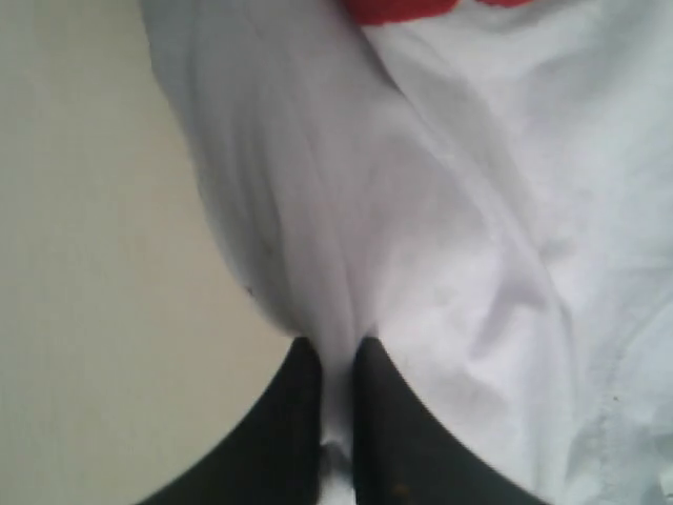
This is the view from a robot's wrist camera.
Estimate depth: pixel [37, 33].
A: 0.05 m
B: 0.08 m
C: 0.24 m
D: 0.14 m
C

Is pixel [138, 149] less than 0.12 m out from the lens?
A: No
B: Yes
A

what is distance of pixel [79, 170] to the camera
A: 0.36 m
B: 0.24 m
B

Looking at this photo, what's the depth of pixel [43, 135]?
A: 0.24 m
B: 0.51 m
A

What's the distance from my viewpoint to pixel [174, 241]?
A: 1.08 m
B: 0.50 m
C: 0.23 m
C

